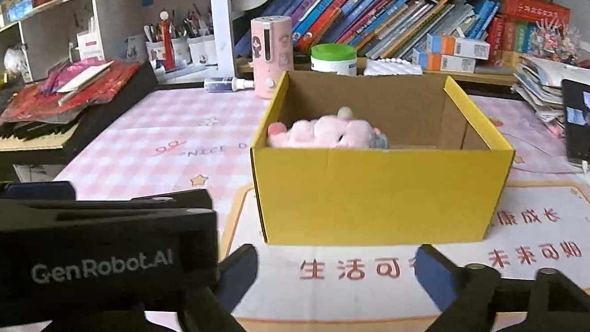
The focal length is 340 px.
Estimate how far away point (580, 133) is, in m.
0.468
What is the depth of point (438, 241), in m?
0.341
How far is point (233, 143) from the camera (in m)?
0.520
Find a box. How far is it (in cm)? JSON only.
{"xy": [432, 189], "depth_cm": 29.8}
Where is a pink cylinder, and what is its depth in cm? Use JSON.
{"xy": [271, 33], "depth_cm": 59.1}
